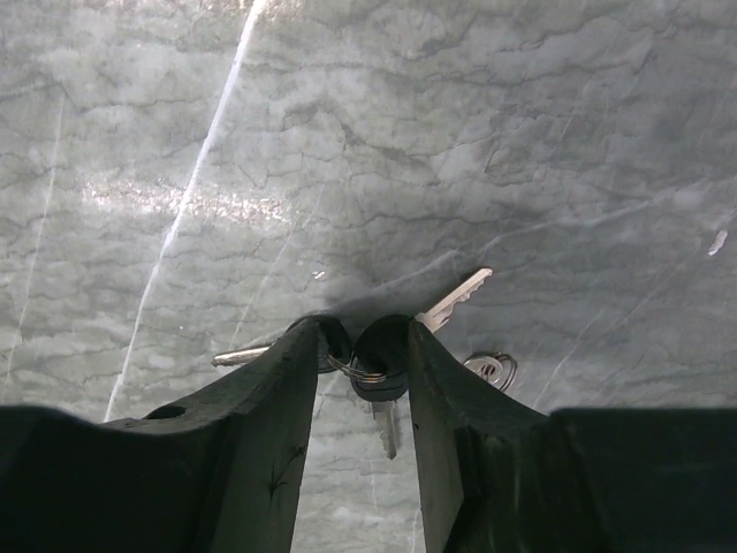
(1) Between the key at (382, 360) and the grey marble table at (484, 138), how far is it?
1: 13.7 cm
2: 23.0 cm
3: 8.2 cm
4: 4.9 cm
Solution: 3: 8.2 cm
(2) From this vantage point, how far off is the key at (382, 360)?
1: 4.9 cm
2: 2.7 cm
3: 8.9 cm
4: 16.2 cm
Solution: 4: 16.2 cm
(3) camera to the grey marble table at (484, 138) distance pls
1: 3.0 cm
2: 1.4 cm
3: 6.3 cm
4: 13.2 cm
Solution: 4: 13.2 cm
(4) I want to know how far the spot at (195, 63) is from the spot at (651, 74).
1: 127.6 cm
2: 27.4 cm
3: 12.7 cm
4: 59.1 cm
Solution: 3: 12.7 cm
